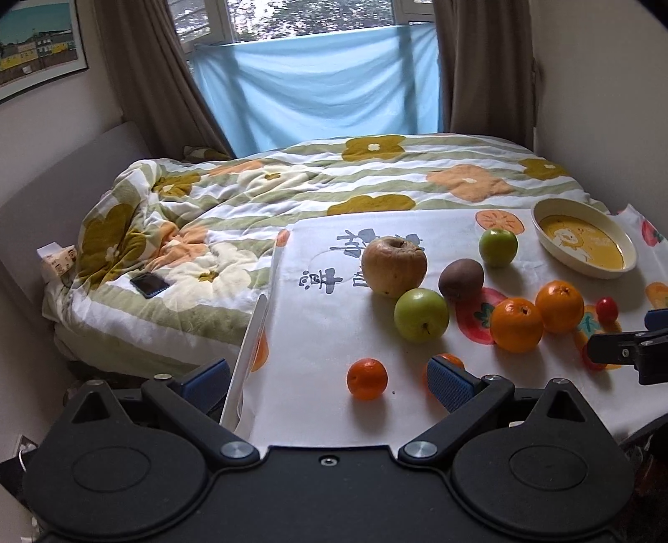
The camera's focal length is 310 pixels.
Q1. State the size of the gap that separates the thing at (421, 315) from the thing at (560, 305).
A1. About 4.1 inches.

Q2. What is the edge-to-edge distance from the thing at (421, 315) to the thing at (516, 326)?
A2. About 1.8 inches.

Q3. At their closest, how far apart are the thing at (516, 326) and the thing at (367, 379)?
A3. About 4.4 inches.

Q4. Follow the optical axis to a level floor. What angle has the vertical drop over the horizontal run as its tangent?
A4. About 40°.

